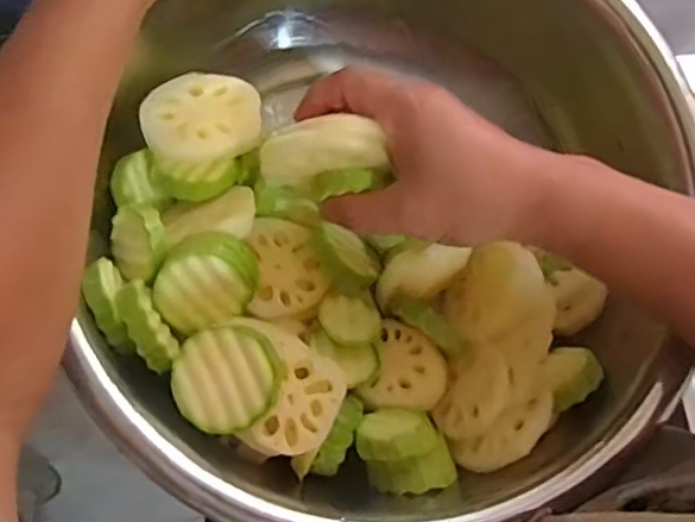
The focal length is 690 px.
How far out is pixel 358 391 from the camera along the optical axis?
15.84 inches

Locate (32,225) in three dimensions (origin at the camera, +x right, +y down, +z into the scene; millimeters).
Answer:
(-123, -14, 260)

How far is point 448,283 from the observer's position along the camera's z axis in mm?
422

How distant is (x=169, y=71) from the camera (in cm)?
43.4

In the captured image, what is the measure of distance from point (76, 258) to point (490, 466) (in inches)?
9.34

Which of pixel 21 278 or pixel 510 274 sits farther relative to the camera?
pixel 510 274

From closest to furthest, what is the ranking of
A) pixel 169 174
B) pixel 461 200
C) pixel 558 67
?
pixel 461 200
pixel 169 174
pixel 558 67

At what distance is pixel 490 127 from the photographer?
34.5 centimetres

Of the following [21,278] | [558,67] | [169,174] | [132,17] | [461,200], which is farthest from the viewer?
[558,67]

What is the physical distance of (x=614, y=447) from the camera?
1.174 ft

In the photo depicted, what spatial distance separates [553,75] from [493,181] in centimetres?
14.9

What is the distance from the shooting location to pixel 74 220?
11.24 inches

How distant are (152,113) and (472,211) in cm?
20.0

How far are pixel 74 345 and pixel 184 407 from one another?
0.07 meters

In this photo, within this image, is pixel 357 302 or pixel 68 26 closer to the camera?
pixel 68 26

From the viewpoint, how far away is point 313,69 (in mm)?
484

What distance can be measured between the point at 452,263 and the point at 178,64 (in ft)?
0.71

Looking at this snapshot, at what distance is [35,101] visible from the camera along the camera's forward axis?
26.0 cm

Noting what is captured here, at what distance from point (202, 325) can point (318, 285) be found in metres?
0.08

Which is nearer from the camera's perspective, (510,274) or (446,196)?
(446,196)

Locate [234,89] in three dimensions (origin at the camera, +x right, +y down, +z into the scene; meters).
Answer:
(-0.070, -0.106, 0.418)

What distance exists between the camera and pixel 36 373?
0.27 m

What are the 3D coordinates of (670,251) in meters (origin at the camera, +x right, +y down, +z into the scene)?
(0.145, -0.005, 0.325)
